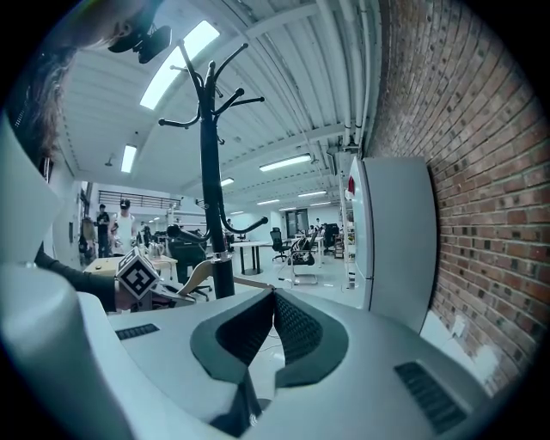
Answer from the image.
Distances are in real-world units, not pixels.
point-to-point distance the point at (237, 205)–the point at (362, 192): 12.7 feet
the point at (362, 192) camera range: 2.5 feet
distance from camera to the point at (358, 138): 6.0 feet
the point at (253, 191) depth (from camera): 13.6 feet
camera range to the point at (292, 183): 13.1 feet
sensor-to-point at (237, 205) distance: 13.6 feet
